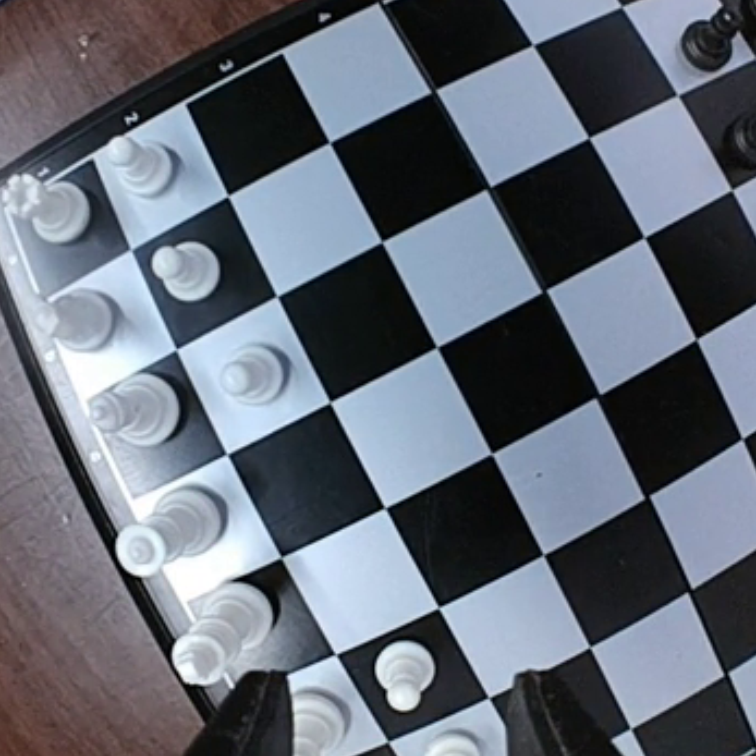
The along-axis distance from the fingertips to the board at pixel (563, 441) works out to 0.099 m.
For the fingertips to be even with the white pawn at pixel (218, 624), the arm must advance 0.058 m.
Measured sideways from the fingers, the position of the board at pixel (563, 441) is 0.044 m to the right.
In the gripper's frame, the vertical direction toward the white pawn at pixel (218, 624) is down.
